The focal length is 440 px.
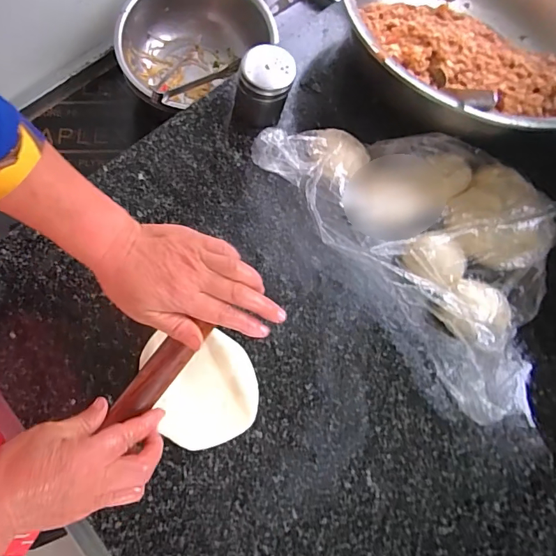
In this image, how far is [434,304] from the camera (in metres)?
0.460

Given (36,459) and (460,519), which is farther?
(460,519)

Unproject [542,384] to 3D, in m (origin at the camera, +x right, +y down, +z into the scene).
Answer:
(0.256, 0.102, 0.516)

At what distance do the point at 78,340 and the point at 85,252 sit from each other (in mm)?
130

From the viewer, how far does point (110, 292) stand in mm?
354

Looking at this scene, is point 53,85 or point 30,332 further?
point 53,85

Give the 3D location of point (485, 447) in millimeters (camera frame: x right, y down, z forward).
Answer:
(188, 156, 484)

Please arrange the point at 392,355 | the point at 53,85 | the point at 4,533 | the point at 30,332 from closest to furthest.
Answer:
the point at 4,533 → the point at 30,332 → the point at 392,355 → the point at 53,85

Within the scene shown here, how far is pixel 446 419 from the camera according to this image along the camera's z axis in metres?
0.485

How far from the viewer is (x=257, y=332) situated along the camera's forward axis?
39.8cm

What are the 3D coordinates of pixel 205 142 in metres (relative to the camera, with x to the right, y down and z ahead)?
(-0.092, -0.169, 0.523)

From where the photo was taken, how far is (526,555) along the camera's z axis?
0.466 meters

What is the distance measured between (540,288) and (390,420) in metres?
0.204

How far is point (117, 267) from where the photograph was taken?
0.352 metres

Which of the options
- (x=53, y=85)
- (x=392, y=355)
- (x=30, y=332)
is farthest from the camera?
(x=53, y=85)

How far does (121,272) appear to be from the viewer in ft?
1.156

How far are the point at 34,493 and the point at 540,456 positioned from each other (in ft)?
1.496

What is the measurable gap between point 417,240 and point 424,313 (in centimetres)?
7.9

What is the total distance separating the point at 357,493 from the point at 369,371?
11.1cm

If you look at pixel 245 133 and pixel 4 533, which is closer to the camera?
pixel 4 533

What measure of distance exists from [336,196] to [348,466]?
0.269 m

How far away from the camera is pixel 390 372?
0.487 meters

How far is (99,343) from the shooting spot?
434 mm
